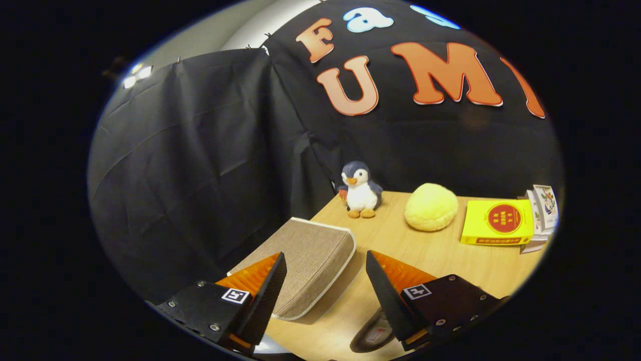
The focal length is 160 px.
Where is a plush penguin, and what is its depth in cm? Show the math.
Location: (360, 190)
Endpoints: (344, 197), (375, 182)
Span in pixels = √((375 - 344)² + (197 - 182)²) = 34 px
True span ≈ 13.3 cm
Depth = focal length · true span / span in pixels = 160 · 13.3 / 34 = 62.6 cm
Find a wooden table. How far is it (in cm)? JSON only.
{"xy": [450, 260], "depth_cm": 29.0}
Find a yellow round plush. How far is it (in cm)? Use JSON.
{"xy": [431, 206], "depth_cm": 38.5}
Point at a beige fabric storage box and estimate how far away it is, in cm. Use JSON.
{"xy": [305, 263], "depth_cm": 28.4}
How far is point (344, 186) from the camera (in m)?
0.66
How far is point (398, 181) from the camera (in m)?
0.75
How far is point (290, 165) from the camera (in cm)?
98.8
